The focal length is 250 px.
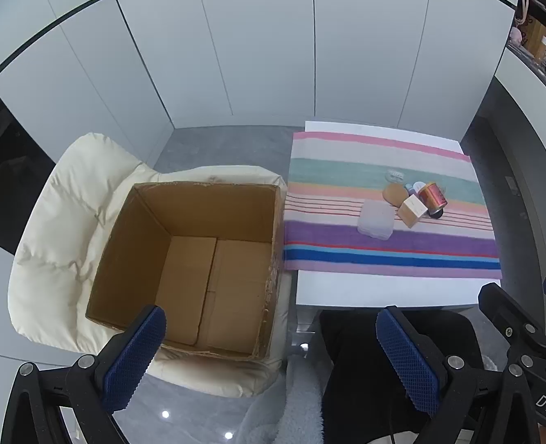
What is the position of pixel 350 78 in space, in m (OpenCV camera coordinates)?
(0.374, -0.697, 1.035)

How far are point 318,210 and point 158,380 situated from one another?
910 millimetres

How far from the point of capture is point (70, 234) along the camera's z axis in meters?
0.431

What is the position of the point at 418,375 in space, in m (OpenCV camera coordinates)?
(0.053, 0.054, 0.066)

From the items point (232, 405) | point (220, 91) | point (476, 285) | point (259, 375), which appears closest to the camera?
point (259, 375)

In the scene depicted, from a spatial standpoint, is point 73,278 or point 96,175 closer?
point 73,278

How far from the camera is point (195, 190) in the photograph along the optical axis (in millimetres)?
449

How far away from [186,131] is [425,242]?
4.801ft

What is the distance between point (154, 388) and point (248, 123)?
1460mm

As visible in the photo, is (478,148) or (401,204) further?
(478,148)

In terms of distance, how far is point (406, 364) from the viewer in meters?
0.076

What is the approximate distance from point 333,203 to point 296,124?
93.5cm

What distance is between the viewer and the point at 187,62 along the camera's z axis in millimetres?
1061

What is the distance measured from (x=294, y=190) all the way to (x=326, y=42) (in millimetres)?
793

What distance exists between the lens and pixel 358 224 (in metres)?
0.544

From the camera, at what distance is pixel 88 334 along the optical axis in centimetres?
38.3

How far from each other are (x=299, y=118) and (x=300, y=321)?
1.054m

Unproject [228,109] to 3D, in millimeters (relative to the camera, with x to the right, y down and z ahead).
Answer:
(-254, -651, 1332)

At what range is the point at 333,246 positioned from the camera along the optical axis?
538 millimetres

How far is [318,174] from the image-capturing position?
0.632 meters

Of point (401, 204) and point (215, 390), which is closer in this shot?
point (215, 390)

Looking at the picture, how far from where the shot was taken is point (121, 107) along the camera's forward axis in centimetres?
98.5

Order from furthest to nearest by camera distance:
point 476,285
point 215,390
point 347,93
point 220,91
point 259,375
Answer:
1. point 220,91
2. point 347,93
3. point 476,285
4. point 259,375
5. point 215,390
